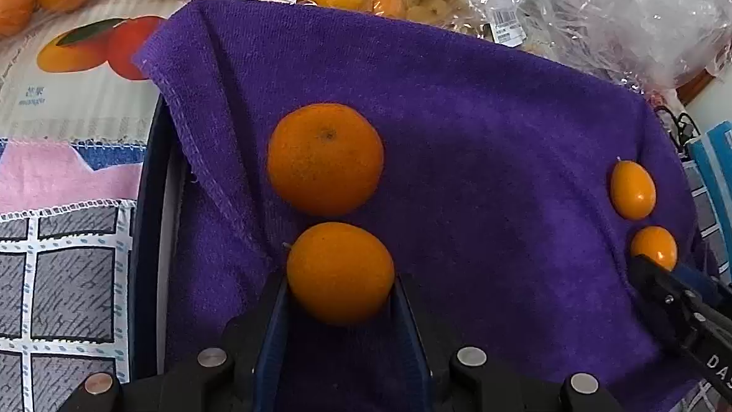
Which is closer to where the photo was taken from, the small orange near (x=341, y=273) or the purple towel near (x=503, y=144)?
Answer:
The small orange
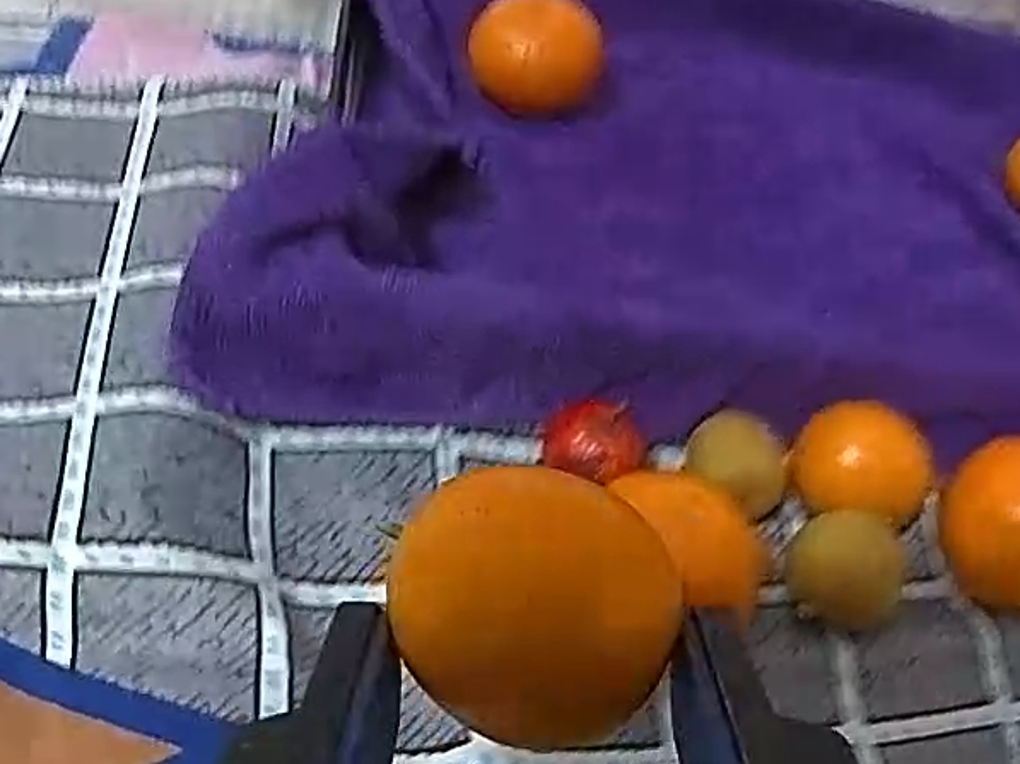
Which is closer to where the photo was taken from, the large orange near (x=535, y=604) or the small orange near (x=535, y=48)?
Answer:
The large orange
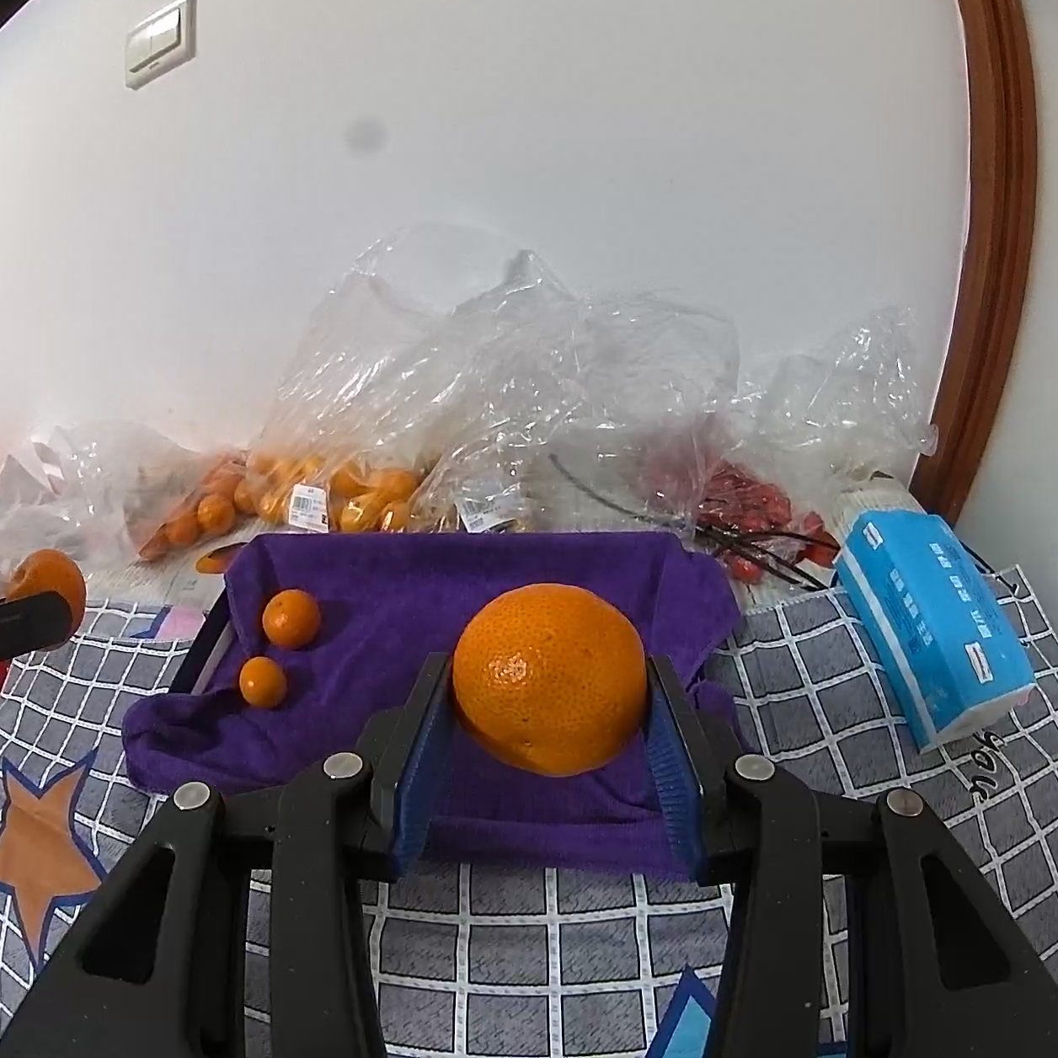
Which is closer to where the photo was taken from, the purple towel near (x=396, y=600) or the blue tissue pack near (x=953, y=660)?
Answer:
The blue tissue pack
